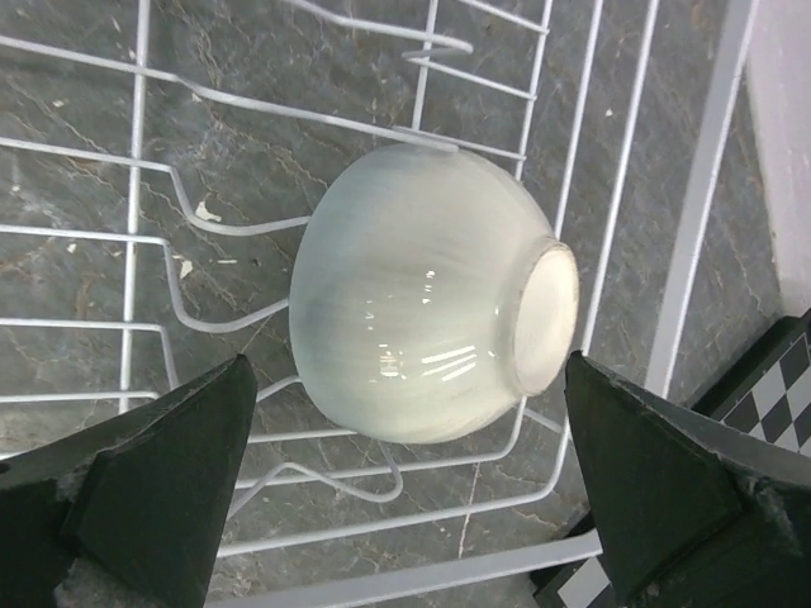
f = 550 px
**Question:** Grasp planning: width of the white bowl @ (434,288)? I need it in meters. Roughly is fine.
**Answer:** roughly 0.10 m

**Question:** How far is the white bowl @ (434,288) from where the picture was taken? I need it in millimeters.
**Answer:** roughly 172 mm

